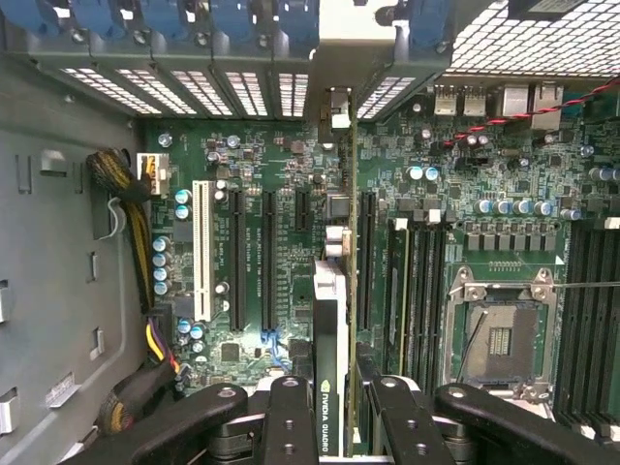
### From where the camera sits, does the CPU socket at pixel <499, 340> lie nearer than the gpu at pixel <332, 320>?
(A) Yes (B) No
B

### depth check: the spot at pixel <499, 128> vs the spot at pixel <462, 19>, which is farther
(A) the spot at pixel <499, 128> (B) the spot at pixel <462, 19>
A

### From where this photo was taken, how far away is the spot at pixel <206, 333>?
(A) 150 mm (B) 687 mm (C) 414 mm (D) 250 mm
D

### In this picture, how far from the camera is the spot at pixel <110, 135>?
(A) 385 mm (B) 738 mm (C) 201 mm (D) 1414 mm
C

